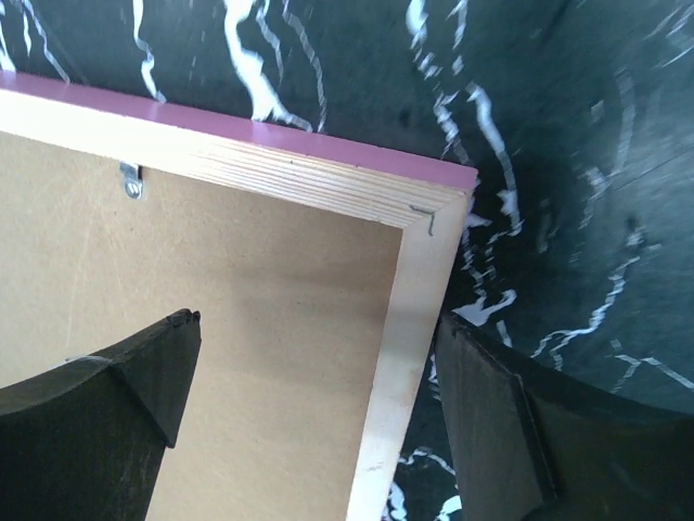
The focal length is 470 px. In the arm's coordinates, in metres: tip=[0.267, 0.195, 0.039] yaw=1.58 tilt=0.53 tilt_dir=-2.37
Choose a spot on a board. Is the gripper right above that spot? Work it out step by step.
Board: at (290, 228)
Spot straight below the gripper: (332, 293)
Gap right in the image: about -0.015 m
Gap up in the image: about 0.023 m
Image right, in the arm's axes = (cos(yaw), sin(yaw)) = (cos(1.58), sin(1.58)) = (-0.009, 1.000)
Image up, in the arm's axes = (-sin(yaw), cos(yaw)) = (-1.000, -0.009)
Move = gap right * image right + gap up * image up = -0.015 * (-0.009, 1.000) + 0.023 * (-1.000, -0.009) = (-0.023, -0.015) m
New position = tip + move = (0.267, 0.195) + (-0.023, -0.015) = (0.244, 0.180) m
Distance to move = sqrt((-0.023)^2 + (-0.015)^2) = 0.027 m
Lined up (within 0.02 m)? 0.027 >= 0.02, so no
